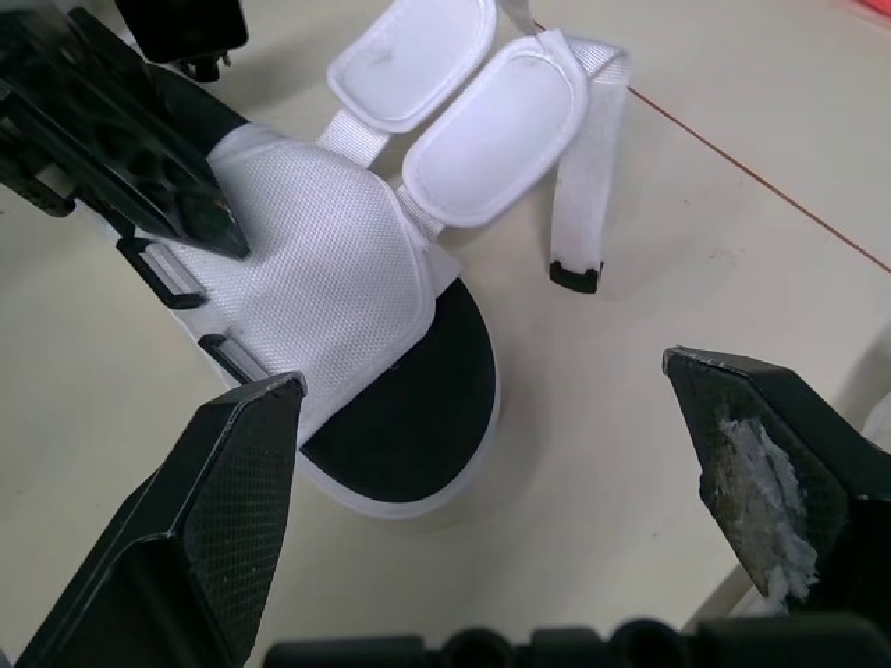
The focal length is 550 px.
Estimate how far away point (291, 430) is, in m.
0.101
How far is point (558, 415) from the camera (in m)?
0.228
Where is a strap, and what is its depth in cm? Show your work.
Location: (348, 135)
Endpoints: (329, 126), (378, 154)
Span in pixels = sqrt((378 - 329)^2 + (154 - 126)^2) = 56 px
Actual span ≈ 2.1 cm
Depth = focal length * actual span / span in pixels = 550 * 2.1 / 56 = 20.6 cm
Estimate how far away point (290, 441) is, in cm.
10.0
